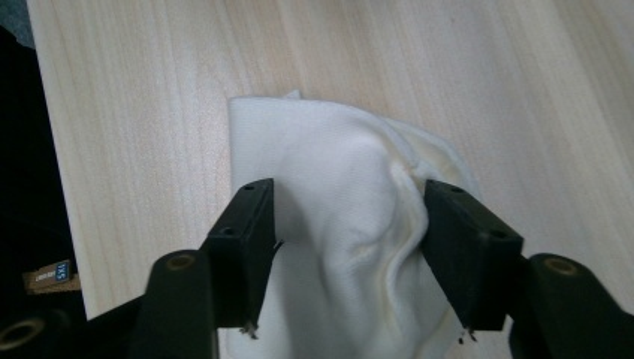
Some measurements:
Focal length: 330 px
Roughly how far is the cloth at (344, 225) from the spot at (81, 74) in the actual scene (inches)? Number only.
5.2
Camera distance of the cloth at (344, 225) (inches)? Number only.
3.5
For this photo, is the spot at (262, 177) or the spot at (226, 50) closer to the camera?
spot at (262, 177)
How far off is the spot at (81, 74) from whoever took this picture (inches)? Number only.
5.4
What's the depth of the spot at (50, 202) in this frame (inches)? Number only.
8.6
Estimate the distance between the camera and the spot at (607, 174). Measure in inches. Number only.
4.6
How far is the spot at (441, 45) from me, looking through this camera (inches)? Number only.
5.0
